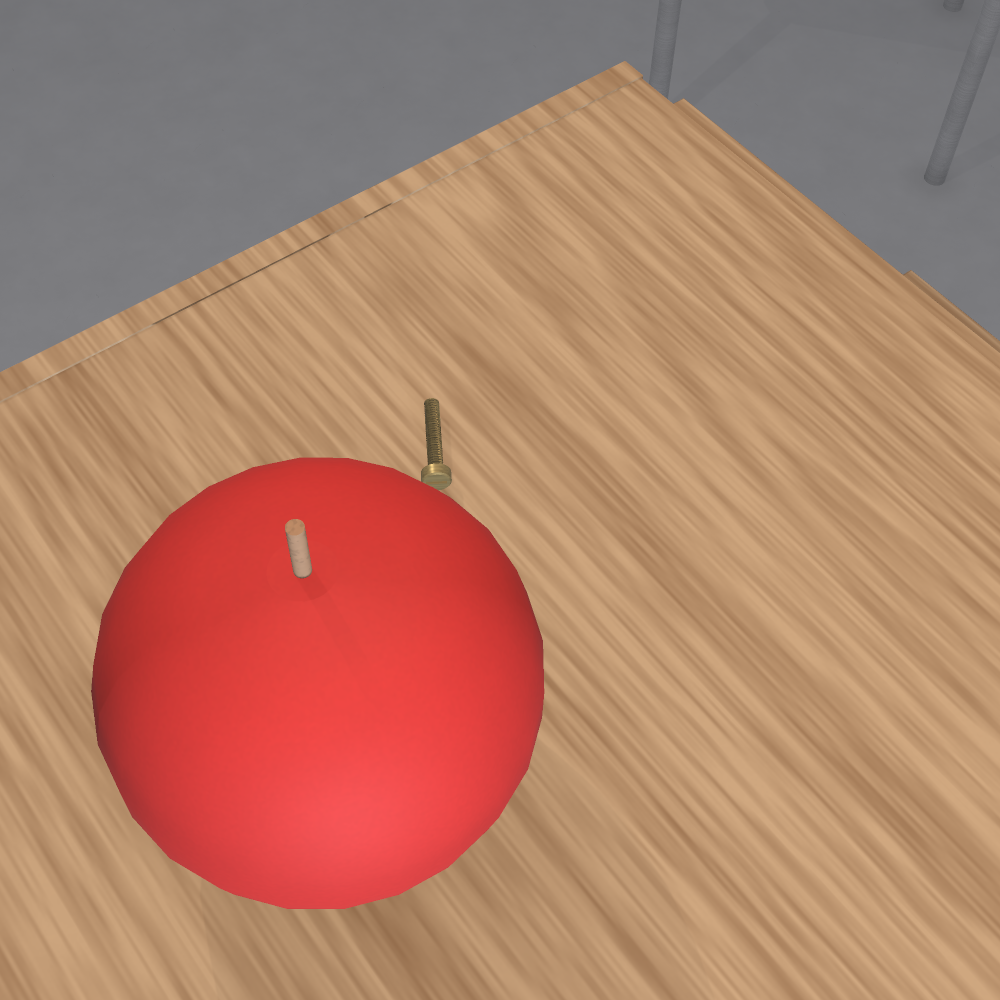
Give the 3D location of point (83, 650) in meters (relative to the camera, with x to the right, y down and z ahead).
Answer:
(-0.072, 0.026, 0.248)

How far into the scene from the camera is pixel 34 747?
0.238 meters

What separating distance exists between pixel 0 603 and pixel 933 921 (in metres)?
0.166

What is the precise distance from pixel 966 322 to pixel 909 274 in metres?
0.028

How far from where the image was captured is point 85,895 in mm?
224

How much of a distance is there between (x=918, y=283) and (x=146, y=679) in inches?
15.18

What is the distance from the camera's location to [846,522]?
0.873 feet

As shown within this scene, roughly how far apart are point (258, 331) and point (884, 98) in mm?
1875

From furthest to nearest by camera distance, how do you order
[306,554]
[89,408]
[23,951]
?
[89,408], [23,951], [306,554]

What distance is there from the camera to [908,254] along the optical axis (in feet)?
5.976

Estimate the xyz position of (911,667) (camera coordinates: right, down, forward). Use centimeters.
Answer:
(7.2, 2.9, 24.9)

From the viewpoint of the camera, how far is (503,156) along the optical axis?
32.1cm

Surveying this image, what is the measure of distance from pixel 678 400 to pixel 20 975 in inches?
6.14

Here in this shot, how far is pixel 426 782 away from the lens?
186 mm

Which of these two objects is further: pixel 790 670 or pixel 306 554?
pixel 790 670

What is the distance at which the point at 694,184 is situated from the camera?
1.041 ft

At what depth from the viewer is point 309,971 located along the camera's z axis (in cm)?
21.8

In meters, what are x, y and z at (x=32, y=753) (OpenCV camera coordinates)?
(-0.078, 0.042, 0.237)

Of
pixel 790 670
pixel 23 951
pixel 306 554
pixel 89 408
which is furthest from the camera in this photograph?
pixel 89 408

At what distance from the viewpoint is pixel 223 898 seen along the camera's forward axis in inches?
8.81

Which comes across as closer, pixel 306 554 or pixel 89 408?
pixel 306 554

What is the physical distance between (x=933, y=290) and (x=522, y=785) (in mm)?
329
